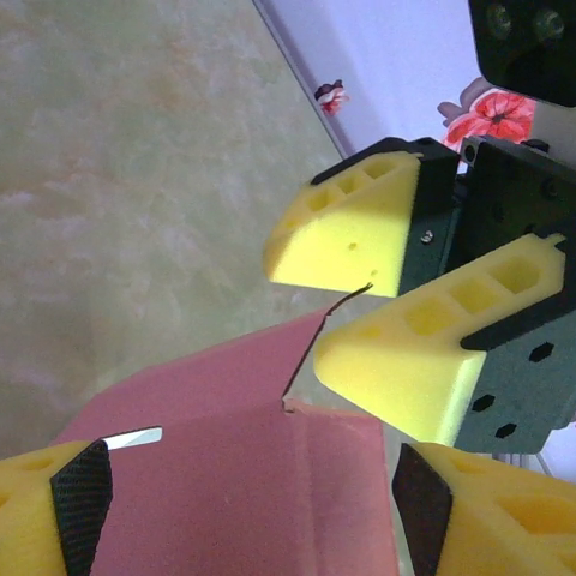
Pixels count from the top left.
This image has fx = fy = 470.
Input: Which way, up or down in the wrist camera picture, should the jaws move so they point straight at the paper box at (210, 509)?
(A) down
(B) up
Output: A
Input: Quick one: lateral offset from the jaws to the paper box at (210, 509)? In centimeters, please. No need to be exact.
Output: Left by 1 cm.
Input: How far does the camera sit from the paper box at (210, 509)?
(A) 11 cm
(B) 22 cm
(C) 16 cm
Output: A
